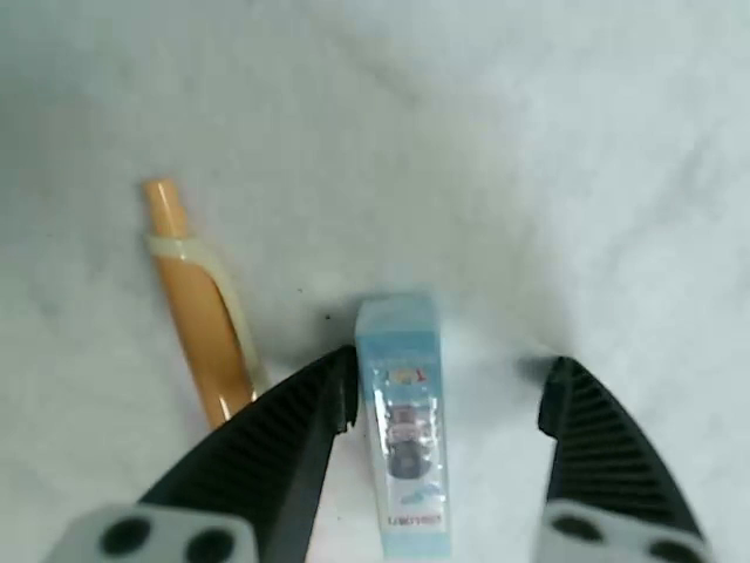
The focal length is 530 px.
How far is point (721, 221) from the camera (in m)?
0.126
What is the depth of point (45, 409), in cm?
14.5
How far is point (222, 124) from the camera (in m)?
0.118
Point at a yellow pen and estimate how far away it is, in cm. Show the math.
Location: (200, 305)
Edges: (170, 307), (232, 286)
Apparent span = sqrt((232 - 170)^2 + (307 - 286)^2) = 65 px
Physical span: about 1.6 cm
Distance = focal length * physical span / apparent span = 530 * 1.6 / 65 = 13.0 cm
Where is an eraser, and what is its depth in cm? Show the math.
Location: (404, 424)
Edges: (367, 428), (442, 424)
Apparent span = sqrt((442 - 367)^2 + (428 - 424)^2) = 75 px
Physical span: about 1.9 cm
Distance = focal length * physical span / apparent span = 530 * 1.9 / 75 = 13.4 cm
